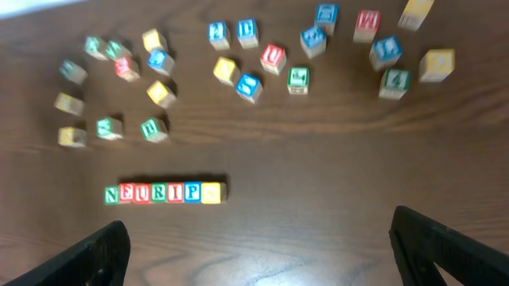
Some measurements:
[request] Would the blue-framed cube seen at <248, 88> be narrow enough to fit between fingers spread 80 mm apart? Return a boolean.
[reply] True
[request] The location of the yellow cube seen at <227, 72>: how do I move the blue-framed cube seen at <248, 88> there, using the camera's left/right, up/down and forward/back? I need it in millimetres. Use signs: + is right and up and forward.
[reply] -35, 29, 15
